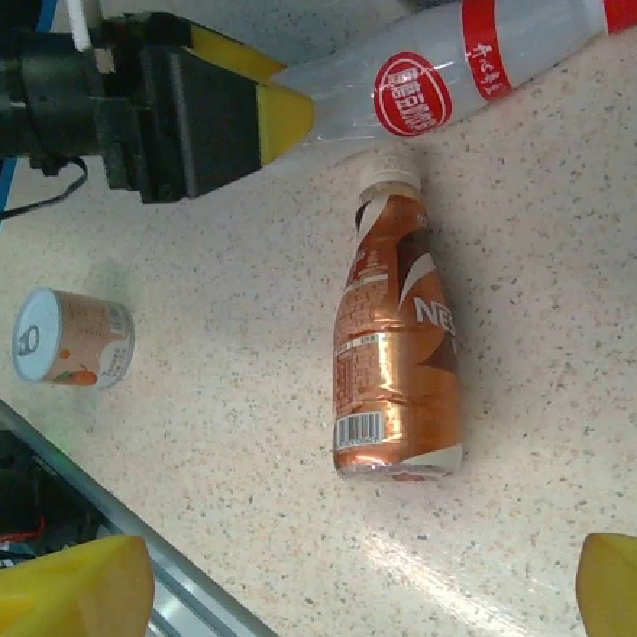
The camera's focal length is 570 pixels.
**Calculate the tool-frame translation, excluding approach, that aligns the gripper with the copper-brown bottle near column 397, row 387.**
0.016 metres to the right and 0.047 metres down

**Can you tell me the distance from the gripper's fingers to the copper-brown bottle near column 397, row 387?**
0.150 metres

